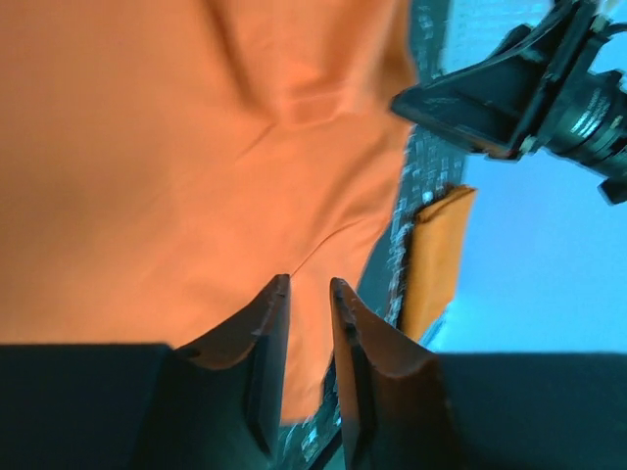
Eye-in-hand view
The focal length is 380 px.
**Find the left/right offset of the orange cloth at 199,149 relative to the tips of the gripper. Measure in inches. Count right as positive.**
-2.1

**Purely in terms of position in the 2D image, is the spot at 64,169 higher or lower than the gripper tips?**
higher

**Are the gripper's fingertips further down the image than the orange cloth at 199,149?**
yes

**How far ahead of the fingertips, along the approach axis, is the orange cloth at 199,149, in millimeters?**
68

